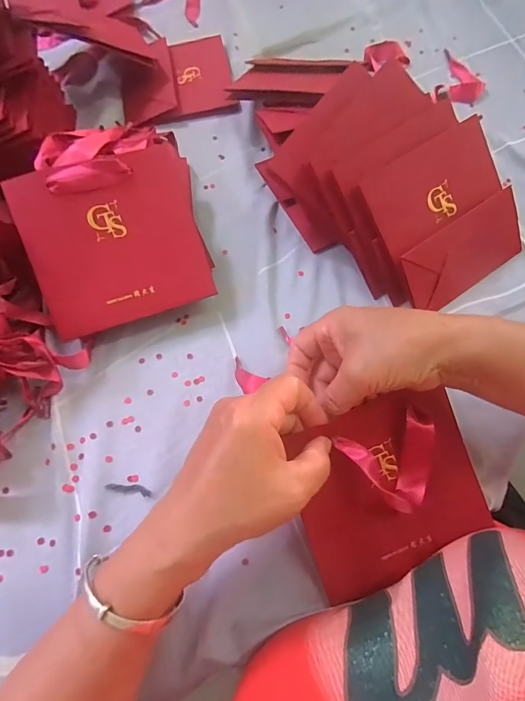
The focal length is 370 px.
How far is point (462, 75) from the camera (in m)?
0.474
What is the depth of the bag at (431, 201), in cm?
34.6
